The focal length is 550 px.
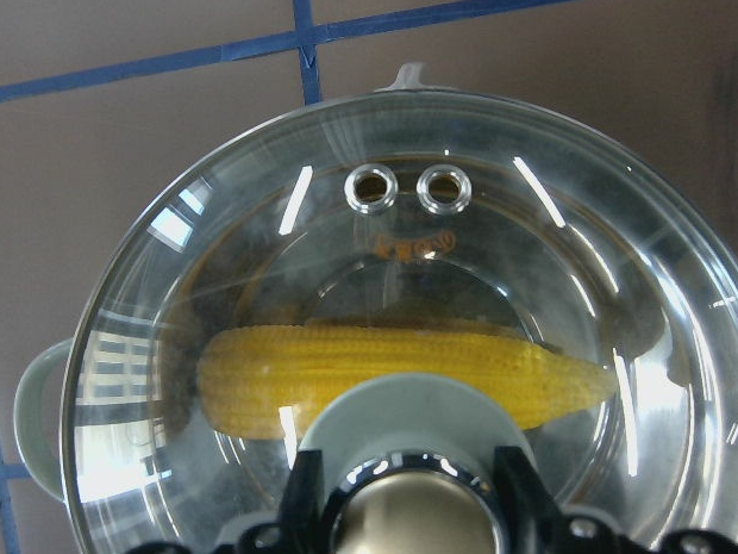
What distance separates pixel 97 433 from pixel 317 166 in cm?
12.7

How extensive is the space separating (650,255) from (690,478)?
0.081 metres

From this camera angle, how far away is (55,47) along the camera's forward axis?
0.329 m

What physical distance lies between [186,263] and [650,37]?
0.870ft

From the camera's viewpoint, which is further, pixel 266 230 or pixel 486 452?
pixel 266 230

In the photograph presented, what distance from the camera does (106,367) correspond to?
0.201 meters

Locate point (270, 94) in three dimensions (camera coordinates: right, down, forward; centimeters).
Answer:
(-5.7, -10.5, 31.7)

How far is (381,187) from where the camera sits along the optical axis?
0.210 m

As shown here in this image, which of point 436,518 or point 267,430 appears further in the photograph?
point 267,430

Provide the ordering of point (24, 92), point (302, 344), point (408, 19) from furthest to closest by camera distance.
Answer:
point (24, 92)
point (408, 19)
point (302, 344)

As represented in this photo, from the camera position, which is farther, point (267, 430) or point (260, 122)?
point (260, 122)

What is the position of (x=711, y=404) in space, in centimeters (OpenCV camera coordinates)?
(11.9, 4.4, 19.0)

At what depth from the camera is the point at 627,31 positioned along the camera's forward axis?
0.957 feet

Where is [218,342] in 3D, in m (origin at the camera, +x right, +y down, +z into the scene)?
(-0.063, 0.027, 0.230)

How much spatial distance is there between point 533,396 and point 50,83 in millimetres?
327

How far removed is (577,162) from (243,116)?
0.204m

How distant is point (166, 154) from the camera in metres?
0.327

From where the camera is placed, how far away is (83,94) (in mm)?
330

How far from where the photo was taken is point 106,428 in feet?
0.674

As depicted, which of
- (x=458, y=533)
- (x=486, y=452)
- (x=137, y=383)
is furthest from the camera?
(x=137, y=383)

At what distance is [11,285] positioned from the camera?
347 mm

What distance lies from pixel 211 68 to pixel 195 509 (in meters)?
0.237

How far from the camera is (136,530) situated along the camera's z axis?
21.0 centimetres
